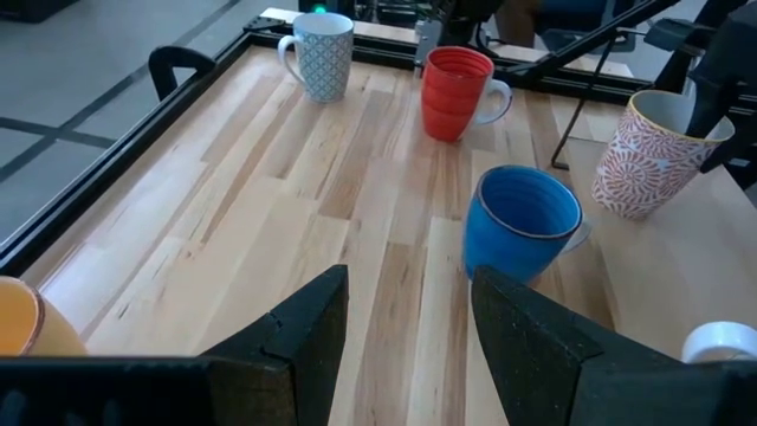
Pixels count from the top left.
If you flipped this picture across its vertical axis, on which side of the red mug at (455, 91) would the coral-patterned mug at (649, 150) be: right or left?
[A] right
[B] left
B
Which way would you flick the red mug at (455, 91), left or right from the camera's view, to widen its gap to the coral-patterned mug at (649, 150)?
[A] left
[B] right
A
